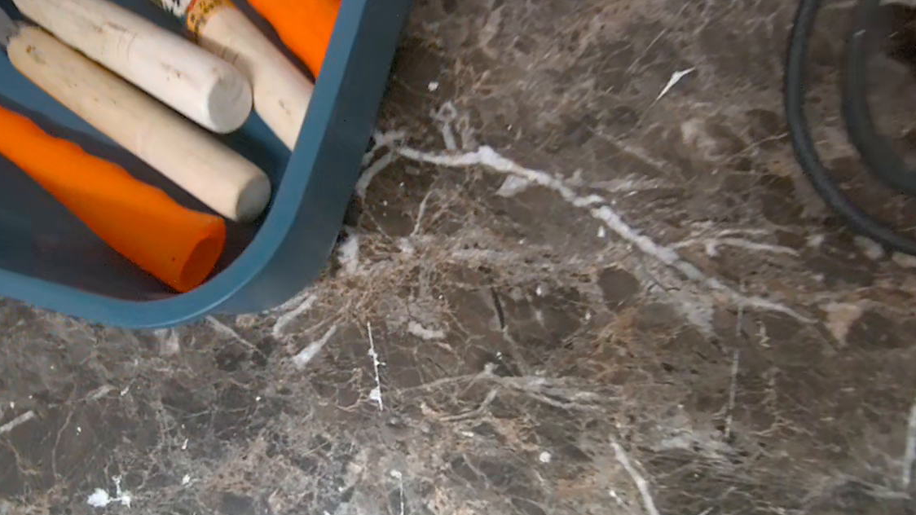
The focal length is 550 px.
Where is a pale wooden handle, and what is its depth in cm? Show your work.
Location: (156, 58)
Edges: (114, 72), (146, 19)
Span in pixels = sqrt((146 - 114)**2 + (72 - 19)**2) = 62 px
Real span ~ 2.3 cm
Depth = focal length * real span / span in pixels = 550 * 2.3 / 62 = 20.4 cm
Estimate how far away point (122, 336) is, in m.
0.244
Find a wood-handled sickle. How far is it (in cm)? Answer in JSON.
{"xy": [189, 156], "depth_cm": 21.7}
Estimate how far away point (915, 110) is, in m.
0.215
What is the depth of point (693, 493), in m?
0.211
